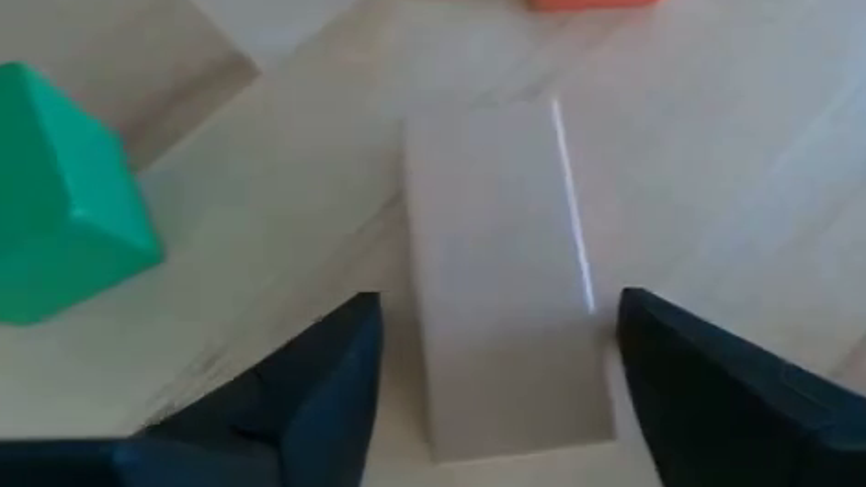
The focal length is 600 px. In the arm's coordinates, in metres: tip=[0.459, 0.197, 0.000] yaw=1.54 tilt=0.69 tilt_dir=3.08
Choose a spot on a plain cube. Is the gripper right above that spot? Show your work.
Plain cube: pixel (0, 217)
Going straight down, the gripper lands at: (508, 315)
Gap right in the picture ≈ -0.077 m
Gap up in the picture ≈ 0.010 m
Picture right, in the arm's axes = (cos(yaw), sin(yaw)) = (cos(1.54), sin(1.54)) = (0.031, 1.000)
Picture up, in the arm's axes = (-sin(yaw), cos(yaw)) = (-1.000, 0.031)
Move = gap right * picture right + gap up * picture up = -0.077 * (0.031, 1.000) + 0.010 * (-1.000, 0.031) = (-0.012, -0.077) m
New position = tip + move = (0.459, 0.197) + (-0.012, -0.077) = (0.447, 0.120) m
Distance to move = sqrt((-0.012)^2 + (-0.077)^2) = 0.078 m
Lined up (within 0.02 m)? 0.078 >= 0.02, so no
